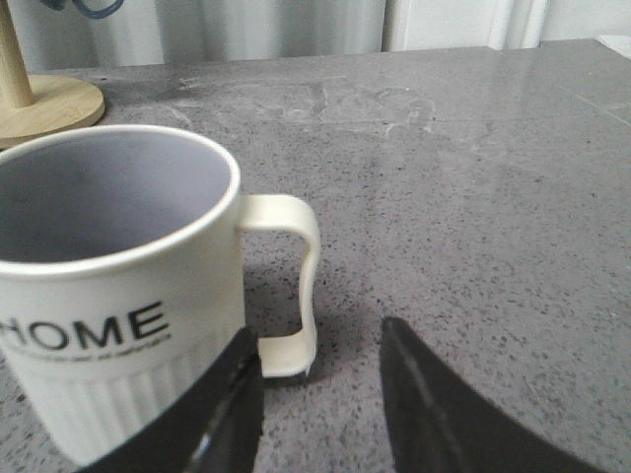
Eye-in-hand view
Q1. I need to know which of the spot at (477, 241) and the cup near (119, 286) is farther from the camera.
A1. The spot at (477, 241).

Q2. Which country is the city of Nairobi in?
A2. Kenya

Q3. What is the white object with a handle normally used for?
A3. It is used for drinking hot drinks such as coffee or tea.

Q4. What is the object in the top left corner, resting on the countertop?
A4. A round wooden base with a post

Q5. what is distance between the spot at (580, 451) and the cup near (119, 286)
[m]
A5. Around 0.174 m.

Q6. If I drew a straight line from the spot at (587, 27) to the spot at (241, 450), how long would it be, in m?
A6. Around 0.719 m.

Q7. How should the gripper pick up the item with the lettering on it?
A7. Grip it by the handle on its right side and keep it upright.

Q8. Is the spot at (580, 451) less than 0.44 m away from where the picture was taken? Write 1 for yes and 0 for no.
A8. 1

